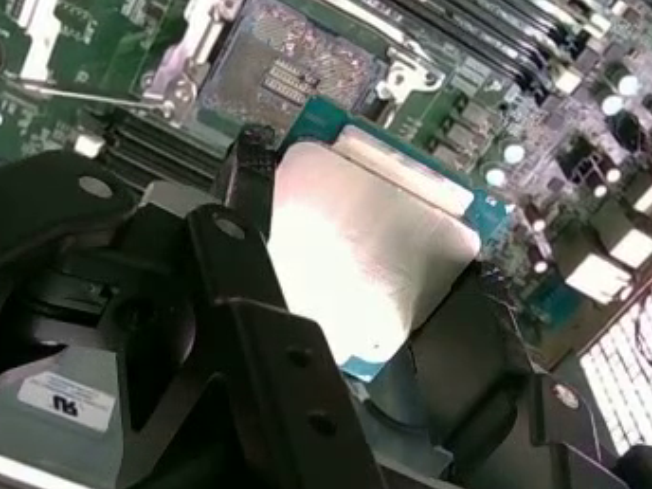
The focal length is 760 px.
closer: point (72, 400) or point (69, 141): Point (72, 400).
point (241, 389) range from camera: 3.1 inches.
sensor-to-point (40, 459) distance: 8.2 inches.
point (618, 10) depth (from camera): 11.1 inches.
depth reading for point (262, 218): 4.8 inches.
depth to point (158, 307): 4.2 inches.
